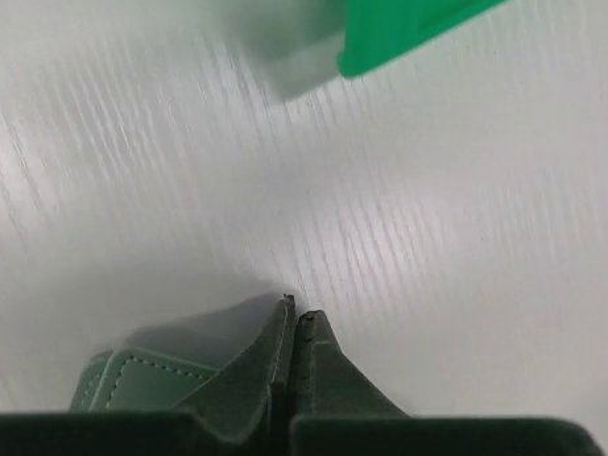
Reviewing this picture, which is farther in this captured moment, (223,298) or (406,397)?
(406,397)

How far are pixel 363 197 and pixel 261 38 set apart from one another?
0.052m

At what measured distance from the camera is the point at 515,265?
176 mm

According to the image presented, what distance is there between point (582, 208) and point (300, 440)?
18.1 cm

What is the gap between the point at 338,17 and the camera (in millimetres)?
143

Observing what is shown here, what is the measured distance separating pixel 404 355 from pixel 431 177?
0.058 meters

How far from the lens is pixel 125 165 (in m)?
0.131

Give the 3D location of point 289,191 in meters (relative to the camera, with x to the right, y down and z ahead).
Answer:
(-0.004, -0.010, 0.146)

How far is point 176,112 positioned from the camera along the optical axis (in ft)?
0.437

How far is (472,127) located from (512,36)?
0.101 ft

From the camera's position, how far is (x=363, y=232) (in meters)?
0.155

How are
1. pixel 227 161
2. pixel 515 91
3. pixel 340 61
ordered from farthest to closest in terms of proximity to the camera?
pixel 515 91, pixel 227 161, pixel 340 61

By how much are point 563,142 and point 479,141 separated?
35mm

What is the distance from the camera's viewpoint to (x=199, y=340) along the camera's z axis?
0.472 ft

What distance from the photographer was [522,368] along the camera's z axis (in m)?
0.185

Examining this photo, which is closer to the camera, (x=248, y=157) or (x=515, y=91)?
(x=248, y=157)

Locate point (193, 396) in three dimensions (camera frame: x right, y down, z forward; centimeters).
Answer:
(-1.8, 2.8, 8.5)

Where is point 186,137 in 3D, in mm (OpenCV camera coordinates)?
(-30, -23, 135)

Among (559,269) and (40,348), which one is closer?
(40,348)

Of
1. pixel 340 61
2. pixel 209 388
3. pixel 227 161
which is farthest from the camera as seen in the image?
pixel 227 161

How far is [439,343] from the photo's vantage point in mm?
171

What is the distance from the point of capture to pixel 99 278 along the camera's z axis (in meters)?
0.133

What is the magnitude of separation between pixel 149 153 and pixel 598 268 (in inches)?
6.46
